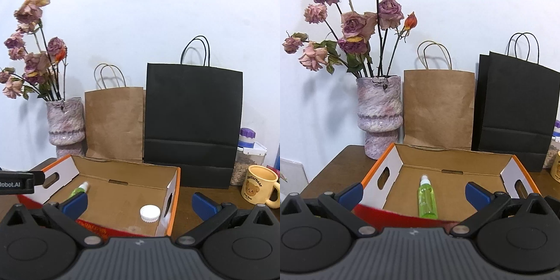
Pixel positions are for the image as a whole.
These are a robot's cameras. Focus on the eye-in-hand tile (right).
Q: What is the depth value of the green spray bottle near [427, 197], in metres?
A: 0.298 m
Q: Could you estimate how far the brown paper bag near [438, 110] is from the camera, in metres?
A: 0.450 m
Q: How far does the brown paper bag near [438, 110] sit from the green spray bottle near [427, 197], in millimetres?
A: 251 mm
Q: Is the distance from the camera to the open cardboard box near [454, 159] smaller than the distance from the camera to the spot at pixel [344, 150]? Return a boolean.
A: True
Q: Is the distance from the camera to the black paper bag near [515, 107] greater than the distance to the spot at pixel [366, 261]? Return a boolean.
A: True
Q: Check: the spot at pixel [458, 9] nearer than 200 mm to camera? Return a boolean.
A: False
